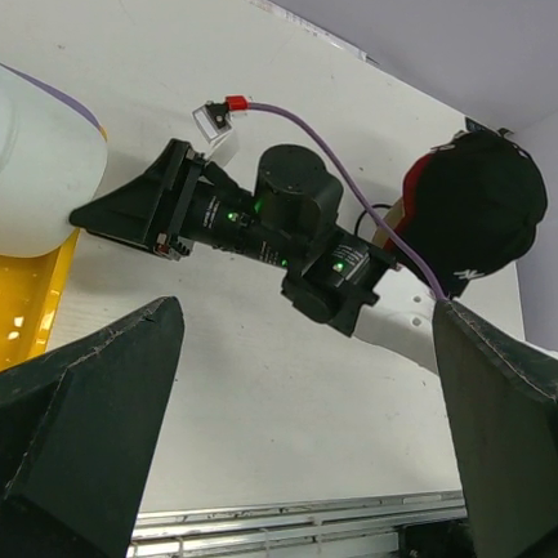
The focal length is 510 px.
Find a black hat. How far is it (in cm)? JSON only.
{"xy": [476, 202], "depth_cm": 59.4}
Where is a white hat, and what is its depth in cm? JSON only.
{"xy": [14, 155], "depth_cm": 43.4}
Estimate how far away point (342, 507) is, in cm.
63.2
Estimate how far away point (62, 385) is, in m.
0.084
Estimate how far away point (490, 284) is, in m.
0.932
